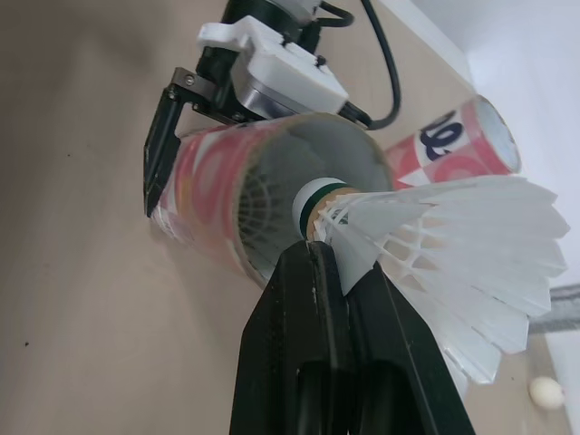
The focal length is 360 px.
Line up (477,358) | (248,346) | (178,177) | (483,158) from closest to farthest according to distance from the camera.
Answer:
(248,346) < (477,358) < (178,177) < (483,158)

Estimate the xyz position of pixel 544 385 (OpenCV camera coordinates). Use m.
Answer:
(0.332, 0.218, 0.455)

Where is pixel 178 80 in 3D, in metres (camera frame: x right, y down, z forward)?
(-0.055, -0.069, 0.176)

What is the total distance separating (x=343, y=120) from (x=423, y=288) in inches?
2.49

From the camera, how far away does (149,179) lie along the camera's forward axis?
0.190m

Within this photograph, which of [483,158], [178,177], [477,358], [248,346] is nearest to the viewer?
[248,346]

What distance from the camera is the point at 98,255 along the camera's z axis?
208 millimetres

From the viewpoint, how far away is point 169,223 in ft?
0.633

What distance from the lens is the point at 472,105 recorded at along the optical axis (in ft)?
0.881

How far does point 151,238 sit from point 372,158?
0.524 feet

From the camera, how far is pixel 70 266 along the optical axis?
196 mm

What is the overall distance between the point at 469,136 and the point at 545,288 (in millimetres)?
190

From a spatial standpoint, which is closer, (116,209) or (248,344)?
(248,344)

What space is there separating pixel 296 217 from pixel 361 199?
0.118ft

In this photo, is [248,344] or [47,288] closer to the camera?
[248,344]

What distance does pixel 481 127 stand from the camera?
25.7 centimetres

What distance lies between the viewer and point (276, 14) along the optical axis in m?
0.184

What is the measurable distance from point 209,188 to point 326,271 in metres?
0.077

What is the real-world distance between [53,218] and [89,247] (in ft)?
0.080

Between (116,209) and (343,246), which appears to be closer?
(343,246)

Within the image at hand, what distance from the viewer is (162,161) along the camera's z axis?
187mm

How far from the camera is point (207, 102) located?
0.186 meters

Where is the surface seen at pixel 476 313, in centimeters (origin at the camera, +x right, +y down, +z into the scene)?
(5.6, 2.9, 10.6)
